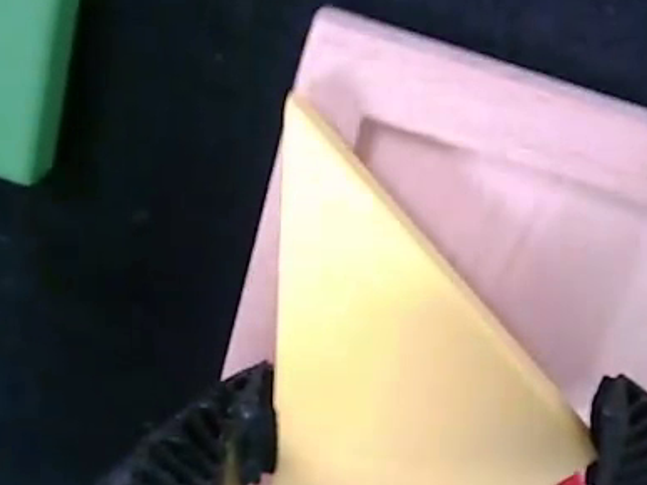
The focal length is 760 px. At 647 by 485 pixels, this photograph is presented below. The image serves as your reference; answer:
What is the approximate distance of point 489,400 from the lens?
0.110 meters

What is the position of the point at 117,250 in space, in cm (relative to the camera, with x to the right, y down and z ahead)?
(-3.3, 0.1, 12.5)

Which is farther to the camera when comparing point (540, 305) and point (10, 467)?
point (10, 467)

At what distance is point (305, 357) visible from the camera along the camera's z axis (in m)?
0.111

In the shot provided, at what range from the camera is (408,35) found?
0.107 metres

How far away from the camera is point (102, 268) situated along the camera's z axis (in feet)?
0.416

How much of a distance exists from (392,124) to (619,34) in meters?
0.034

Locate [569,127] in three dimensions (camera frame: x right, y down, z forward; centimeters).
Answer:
(3.5, -1.7, 10.9)

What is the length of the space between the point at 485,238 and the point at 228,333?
4.7 centimetres

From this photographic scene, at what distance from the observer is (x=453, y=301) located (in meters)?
0.106

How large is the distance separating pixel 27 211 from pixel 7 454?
0.052 m

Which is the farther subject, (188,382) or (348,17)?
(188,382)

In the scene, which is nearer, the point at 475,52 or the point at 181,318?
the point at 475,52

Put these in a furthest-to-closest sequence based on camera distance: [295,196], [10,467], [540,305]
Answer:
1. [10,467]
2. [540,305]
3. [295,196]

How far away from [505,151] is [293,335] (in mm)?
41

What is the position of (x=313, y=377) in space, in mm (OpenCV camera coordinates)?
(-2, 20, 112)

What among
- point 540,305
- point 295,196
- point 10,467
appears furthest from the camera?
point 10,467

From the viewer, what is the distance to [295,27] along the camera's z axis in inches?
4.25

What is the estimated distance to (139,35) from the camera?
4.31 inches

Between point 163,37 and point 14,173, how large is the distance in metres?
0.028

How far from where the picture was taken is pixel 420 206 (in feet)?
0.389

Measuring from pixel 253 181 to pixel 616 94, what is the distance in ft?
0.181

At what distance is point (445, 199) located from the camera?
0.118 meters
